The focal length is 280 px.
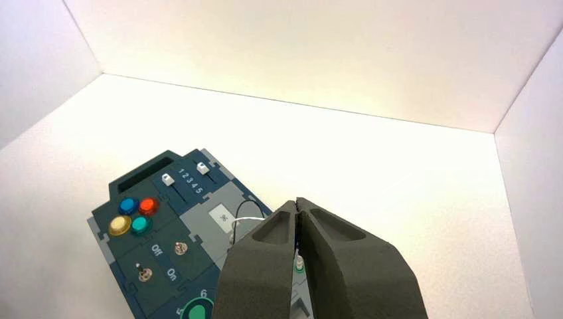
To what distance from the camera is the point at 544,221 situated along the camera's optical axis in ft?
1.298

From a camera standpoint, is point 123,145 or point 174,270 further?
point 123,145

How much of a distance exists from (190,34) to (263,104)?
0.818 feet

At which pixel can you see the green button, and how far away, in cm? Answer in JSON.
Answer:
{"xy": [140, 225], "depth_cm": 40.1}

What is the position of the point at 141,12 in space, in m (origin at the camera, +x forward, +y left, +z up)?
(0.707, 0.350, 0.373)

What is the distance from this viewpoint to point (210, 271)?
0.355 meters

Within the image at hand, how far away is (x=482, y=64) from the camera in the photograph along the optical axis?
0.532 meters

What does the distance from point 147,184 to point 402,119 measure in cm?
56.6

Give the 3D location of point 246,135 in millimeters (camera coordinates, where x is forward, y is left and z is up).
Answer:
(664, 77, 58)

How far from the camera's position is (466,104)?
1.945 feet

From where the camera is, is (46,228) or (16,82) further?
(16,82)

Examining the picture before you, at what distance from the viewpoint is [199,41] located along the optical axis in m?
0.707

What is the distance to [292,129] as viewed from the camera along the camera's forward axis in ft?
2.196

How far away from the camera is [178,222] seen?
0.409 metres

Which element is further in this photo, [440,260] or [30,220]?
[30,220]

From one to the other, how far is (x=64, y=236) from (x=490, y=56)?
847 millimetres

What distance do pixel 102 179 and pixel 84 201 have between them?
0.056 meters

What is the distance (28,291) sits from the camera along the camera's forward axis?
1.440ft
